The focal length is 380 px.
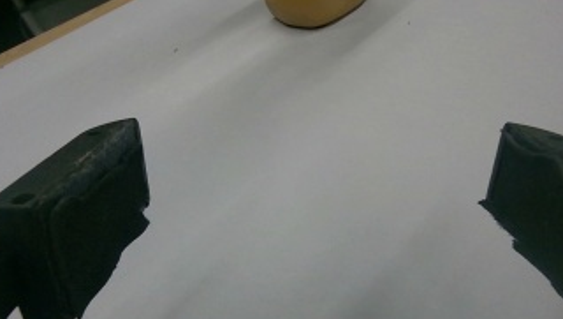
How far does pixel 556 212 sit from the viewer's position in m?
0.073

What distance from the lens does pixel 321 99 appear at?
0.727 ft

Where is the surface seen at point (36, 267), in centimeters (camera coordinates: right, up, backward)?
(-4.2, -1.8, -6.6)

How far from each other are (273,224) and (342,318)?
0.049 metres

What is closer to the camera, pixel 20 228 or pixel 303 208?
pixel 20 228

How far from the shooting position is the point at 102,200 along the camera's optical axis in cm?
7.7

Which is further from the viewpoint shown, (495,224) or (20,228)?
(495,224)

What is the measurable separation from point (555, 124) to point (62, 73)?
13.47 inches

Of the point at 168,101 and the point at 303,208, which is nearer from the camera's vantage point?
the point at 303,208

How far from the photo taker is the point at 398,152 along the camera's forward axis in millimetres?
181

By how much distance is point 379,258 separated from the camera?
0.145 metres

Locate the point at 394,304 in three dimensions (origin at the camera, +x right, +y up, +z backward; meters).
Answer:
(0.040, -0.050, -0.132)

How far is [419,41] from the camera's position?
0.244m

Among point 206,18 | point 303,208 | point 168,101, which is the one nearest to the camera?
point 303,208

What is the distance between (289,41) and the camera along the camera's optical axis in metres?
0.277

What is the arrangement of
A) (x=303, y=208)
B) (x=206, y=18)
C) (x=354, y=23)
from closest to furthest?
(x=303, y=208)
(x=354, y=23)
(x=206, y=18)

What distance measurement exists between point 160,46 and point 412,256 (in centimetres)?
25.8

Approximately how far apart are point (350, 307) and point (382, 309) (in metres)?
0.011

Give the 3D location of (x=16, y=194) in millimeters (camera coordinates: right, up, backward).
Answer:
(-45, -6, -66)

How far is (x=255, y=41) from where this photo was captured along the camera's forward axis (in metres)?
0.287

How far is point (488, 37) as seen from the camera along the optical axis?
0.762ft

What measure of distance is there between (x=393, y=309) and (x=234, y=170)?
10.0 centimetres

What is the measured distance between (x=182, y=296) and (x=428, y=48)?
20.0 centimetres
